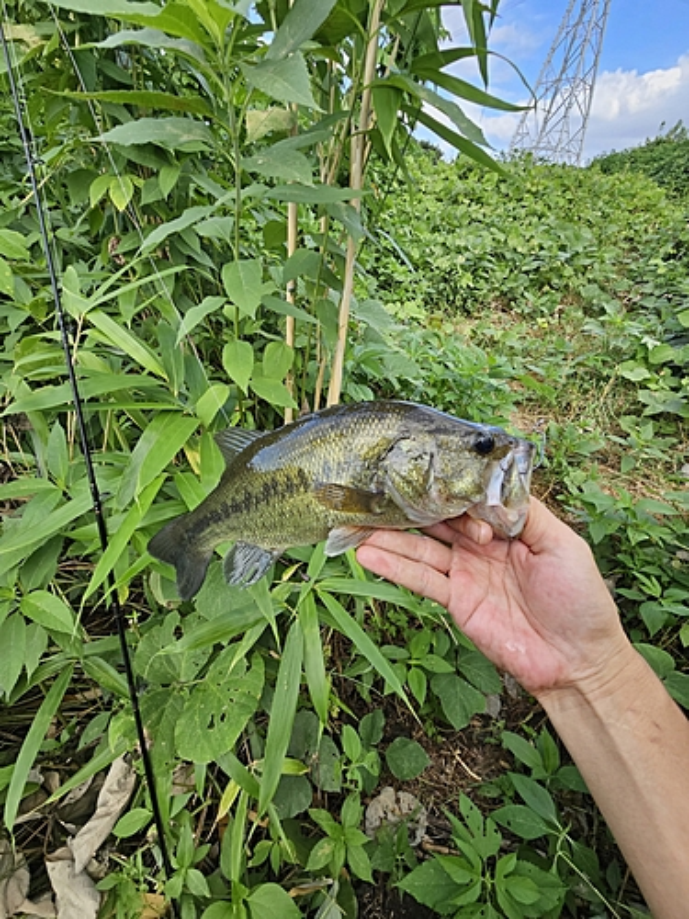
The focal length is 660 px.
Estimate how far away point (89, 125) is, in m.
0.697
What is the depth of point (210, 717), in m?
0.592
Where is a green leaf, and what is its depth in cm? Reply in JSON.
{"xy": [282, 714], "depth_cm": 57.4}
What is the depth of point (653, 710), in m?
0.573
